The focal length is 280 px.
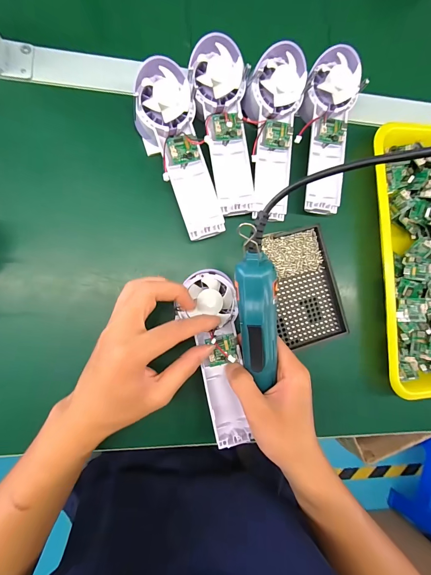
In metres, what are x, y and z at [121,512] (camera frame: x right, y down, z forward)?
(-0.100, 0.239, 0.302)

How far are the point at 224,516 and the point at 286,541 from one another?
0.065 meters

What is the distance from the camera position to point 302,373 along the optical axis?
0.271 metres

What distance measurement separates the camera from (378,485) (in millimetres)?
1156

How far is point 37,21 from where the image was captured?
28.13 inches

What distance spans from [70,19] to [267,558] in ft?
3.801

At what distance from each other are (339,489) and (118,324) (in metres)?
0.257

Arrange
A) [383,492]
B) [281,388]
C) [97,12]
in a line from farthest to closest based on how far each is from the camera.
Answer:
[383,492] > [97,12] > [281,388]

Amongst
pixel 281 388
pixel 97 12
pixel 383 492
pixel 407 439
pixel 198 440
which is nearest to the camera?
pixel 281 388

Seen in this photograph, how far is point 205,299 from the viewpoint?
28.1 centimetres

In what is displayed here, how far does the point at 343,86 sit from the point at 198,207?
0.211 metres

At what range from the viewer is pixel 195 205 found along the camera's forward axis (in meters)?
0.306

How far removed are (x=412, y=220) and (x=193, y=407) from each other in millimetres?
350

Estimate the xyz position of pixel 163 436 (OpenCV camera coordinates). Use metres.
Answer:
(-0.059, 0.170, 0.325)

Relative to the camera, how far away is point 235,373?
27.4 cm

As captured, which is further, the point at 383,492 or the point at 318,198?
the point at 383,492

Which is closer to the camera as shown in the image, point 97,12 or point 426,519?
point 97,12

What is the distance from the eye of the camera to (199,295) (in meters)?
0.281

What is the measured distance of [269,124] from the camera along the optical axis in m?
0.319

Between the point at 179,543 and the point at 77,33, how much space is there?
1129mm

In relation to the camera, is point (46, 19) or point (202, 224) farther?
point (46, 19)

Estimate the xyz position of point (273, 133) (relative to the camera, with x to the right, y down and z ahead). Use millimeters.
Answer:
(66, -174, 322)

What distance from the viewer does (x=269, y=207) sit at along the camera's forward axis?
229mm
